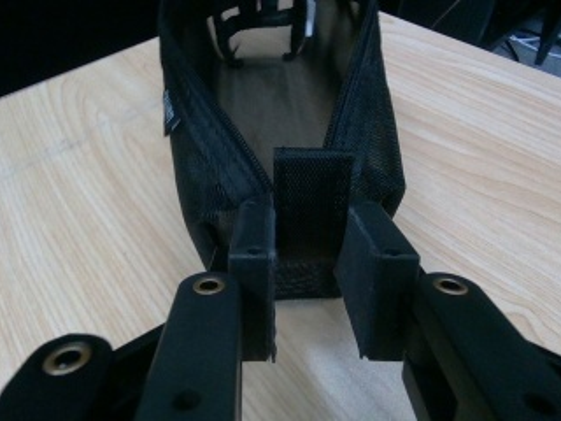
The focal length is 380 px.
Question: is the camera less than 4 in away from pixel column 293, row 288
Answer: No

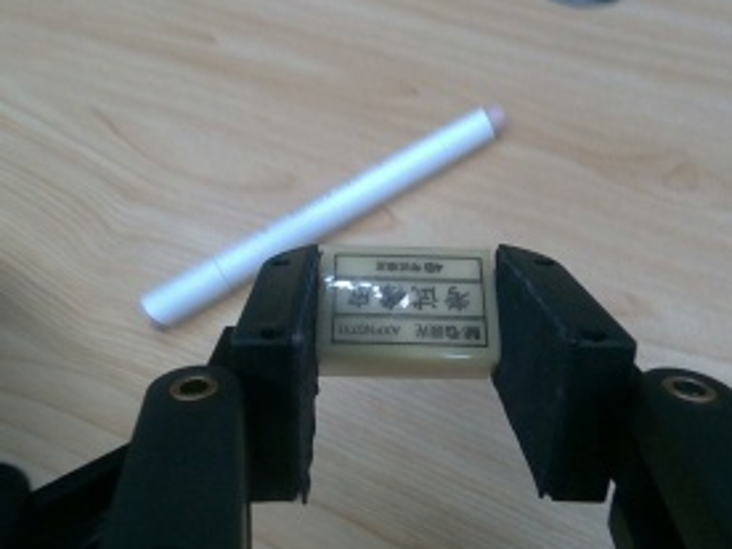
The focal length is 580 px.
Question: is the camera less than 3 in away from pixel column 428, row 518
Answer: No

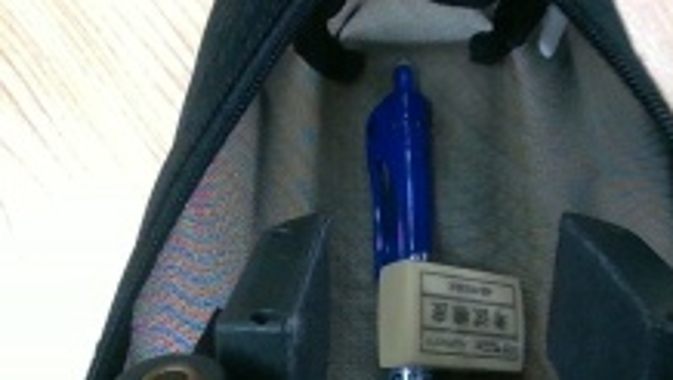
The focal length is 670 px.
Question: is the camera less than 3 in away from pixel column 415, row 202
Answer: No

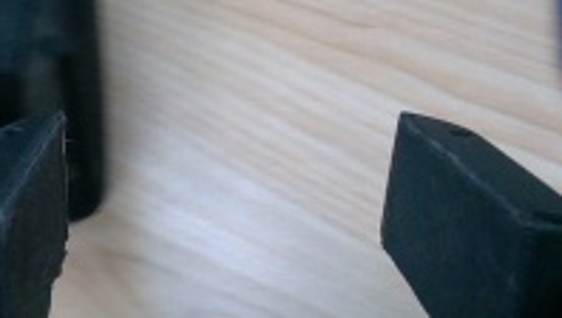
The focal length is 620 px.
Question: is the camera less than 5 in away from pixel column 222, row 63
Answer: No

